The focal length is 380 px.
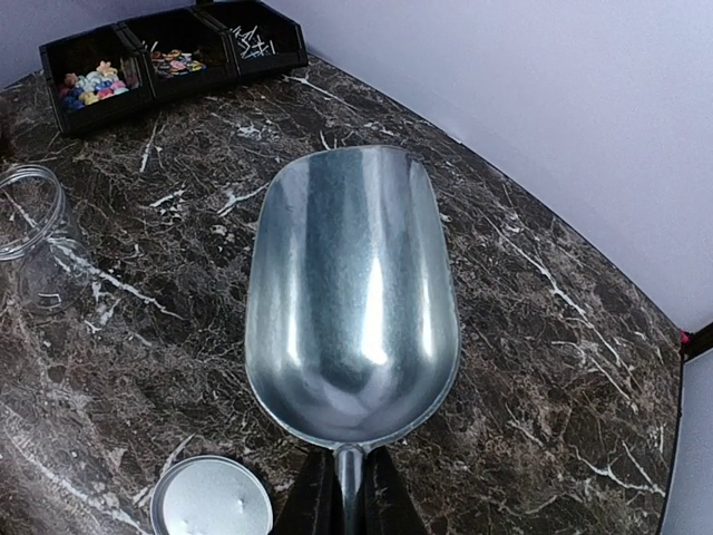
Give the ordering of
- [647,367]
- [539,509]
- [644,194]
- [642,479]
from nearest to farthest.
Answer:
[539,509] → [642,479] → [647,367] → [644,194]

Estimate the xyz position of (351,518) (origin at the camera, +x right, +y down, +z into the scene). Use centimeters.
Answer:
(0.1, 4.8, 6.2)

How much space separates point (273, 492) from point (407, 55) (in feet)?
1.96

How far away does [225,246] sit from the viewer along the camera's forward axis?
0.35 meters

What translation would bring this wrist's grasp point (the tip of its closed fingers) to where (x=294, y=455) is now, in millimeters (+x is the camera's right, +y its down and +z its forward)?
(-39, 88, 167)

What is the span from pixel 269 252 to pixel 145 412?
216mm

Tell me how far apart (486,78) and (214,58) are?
393 mm

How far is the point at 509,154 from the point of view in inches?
21.27

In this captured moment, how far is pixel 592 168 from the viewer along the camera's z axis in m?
0.47

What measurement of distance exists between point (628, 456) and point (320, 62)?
2.388 feet

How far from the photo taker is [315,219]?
0.412 feet

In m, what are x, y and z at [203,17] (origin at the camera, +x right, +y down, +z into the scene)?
(-0.209, -0.367, 0.450)

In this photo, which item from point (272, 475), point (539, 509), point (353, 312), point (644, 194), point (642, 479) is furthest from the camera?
point (644, 194)

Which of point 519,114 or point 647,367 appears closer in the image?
point 647,367

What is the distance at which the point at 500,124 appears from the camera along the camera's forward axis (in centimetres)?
51.9

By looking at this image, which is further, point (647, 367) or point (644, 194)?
point (644, 194)

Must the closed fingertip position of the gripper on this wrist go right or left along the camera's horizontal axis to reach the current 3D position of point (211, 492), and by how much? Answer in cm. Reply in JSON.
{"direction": "left", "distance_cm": 9.6}

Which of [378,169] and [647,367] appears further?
[647,367]

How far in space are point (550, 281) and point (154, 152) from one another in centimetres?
50.4

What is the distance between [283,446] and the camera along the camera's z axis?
0.862ft

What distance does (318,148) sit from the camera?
0.45 metres

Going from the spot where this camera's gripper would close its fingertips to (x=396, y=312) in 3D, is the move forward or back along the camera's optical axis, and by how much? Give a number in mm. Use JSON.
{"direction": "forward", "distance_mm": 18}

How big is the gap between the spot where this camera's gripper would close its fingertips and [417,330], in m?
0.04

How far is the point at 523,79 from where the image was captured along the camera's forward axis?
0.46m

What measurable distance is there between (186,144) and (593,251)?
22.99 inches

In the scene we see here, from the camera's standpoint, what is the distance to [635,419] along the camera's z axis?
1.150ft

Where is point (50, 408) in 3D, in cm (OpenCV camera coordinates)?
(-23.1, 11.0, 22.2)
